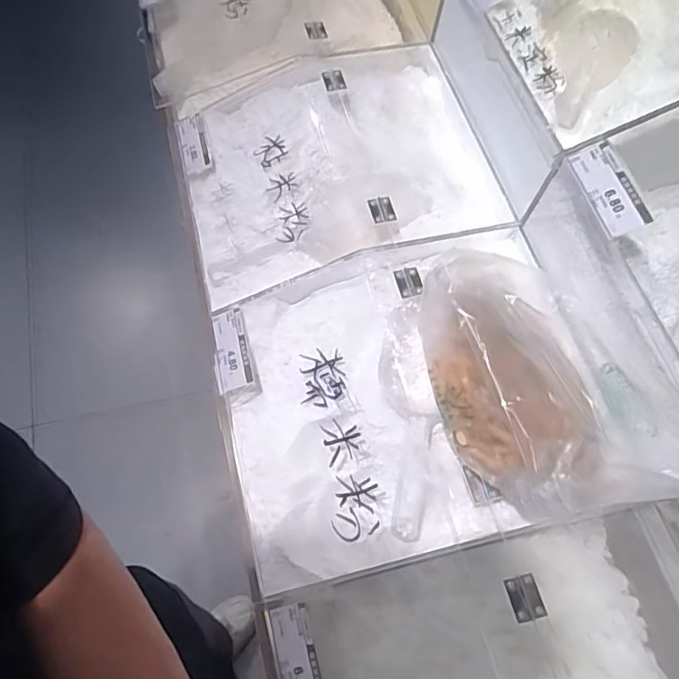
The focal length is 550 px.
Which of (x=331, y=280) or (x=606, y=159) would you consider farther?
(x=331, y=280)

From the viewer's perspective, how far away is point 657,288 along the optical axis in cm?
60.3

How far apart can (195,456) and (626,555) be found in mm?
1058

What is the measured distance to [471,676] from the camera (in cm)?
56.6

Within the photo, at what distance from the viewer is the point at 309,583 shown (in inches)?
21.55

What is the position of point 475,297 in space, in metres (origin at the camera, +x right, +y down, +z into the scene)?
(0.131, -0.041, 0.543)

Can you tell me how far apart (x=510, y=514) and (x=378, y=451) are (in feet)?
0.490

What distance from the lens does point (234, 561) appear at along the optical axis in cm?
130.9

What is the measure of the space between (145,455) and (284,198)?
0.935 metres

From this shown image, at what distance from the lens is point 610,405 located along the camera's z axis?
499 millimetres

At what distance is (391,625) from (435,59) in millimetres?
770

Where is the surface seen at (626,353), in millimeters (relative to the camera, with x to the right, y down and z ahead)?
(283, 14, 562)

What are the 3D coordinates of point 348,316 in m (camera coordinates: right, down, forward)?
(0.010, -0.027, 0.663)

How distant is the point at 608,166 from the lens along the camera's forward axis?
57.0 cm

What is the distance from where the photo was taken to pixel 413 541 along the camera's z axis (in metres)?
0.598

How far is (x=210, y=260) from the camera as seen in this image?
71.7 cm

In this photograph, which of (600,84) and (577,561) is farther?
(600,84)

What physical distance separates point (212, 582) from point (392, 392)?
0.915 meters

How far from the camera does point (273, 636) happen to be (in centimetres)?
53.4

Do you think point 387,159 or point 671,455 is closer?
point 671,455

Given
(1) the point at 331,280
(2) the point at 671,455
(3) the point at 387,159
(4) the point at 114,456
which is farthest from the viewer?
(4) the point at 114,456

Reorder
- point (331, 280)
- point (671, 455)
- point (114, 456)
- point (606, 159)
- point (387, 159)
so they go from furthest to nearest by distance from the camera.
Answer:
1. point (114, 456)
2. point (387, 159)
3. point (331, 280)
4. point (606, 159)
5. point (671, 455)

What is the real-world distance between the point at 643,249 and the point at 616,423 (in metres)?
0.222
